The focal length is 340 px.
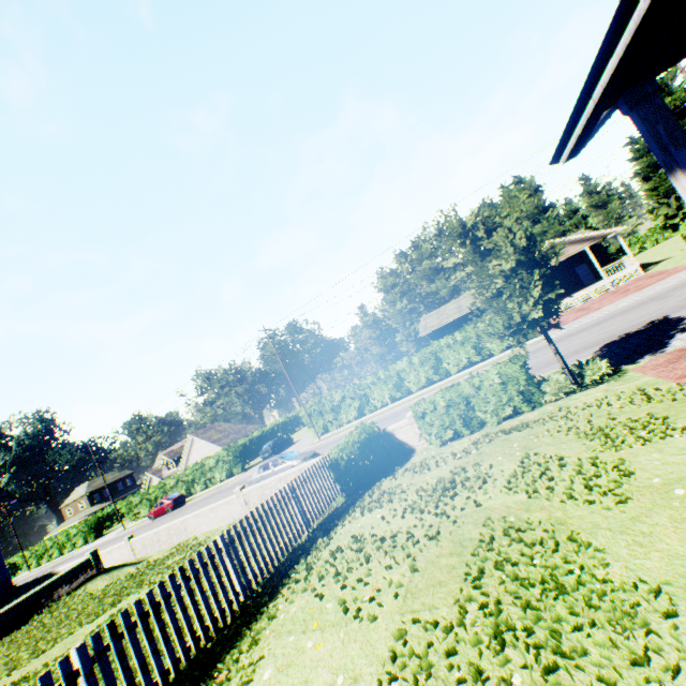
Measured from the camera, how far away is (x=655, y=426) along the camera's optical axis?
5953 millimetres

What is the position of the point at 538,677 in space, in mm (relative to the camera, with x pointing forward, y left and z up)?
(2650, -1512, -2588)

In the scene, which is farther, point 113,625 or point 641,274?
point 641,274

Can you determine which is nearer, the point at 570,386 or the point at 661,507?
the point at 661,507

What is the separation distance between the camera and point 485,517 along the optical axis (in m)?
4.84

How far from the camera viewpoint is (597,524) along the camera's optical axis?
4117 mm

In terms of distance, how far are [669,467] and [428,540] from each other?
3416 millimetres

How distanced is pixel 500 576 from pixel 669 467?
2.99 m

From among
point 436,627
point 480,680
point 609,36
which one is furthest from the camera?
point 436,627

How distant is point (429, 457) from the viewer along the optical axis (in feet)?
38.7

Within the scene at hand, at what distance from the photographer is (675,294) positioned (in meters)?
17.2

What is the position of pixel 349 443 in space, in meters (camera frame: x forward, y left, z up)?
(12.61, -0.26, -3.68)

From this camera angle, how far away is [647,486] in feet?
14.6

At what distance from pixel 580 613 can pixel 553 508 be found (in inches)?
64.5

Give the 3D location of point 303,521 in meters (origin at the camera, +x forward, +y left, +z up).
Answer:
(8.51, 0.97, -4.43)

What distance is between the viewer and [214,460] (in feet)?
129

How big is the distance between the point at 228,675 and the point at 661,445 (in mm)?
6901

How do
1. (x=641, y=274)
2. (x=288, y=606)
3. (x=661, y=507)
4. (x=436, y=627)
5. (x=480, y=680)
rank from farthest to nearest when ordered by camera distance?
(x=641, y=274) → (x=288, y=606) → (x=661, y=507) → (x=436, y=627) → (x=480, y=680)

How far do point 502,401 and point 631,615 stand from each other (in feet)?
29.8

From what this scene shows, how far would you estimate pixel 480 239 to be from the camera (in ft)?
36.1

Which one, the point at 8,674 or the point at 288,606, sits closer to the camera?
the point at 288,606

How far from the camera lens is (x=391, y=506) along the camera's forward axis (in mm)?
7449

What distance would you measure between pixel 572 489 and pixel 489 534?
135cm
